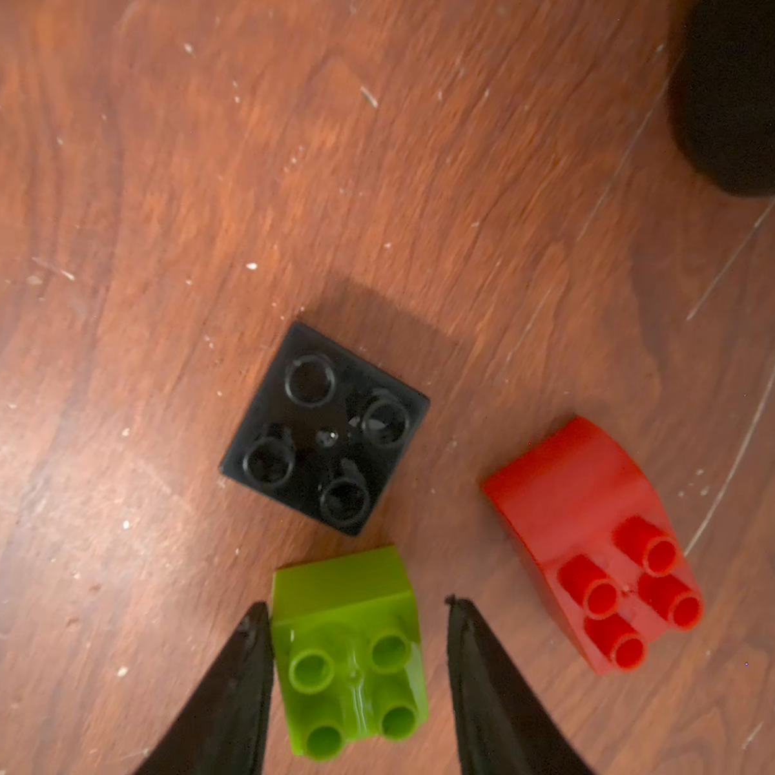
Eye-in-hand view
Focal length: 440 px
On the horizontal interval spanning the centers of the curved red brick at x=591, y=538 and the lime green lego brick at x=345, y=644, which end, left or right, is the lime green lego brick at x=345, y=644 at?
=> left
If y coordinates were measured upward from the bottom edge of the photo, which of the black brick at x=325, y=429 or the lime green lego brick at x=345, y=644 would have the larger y?
=> the black brick
If the lime green lego brick at x=345, y=644 started tipping sideways toward the curved red brick at x=591, y=538, which side of the lime green lego brick at x=345, y=644, left or right as the camera sees it, would need a brace?
=> right
If the picture loses rows of pixels from its bottom, does the lime green lego brick at x=345, y=644 outlast the black brick at x=325, y=429?
=> no
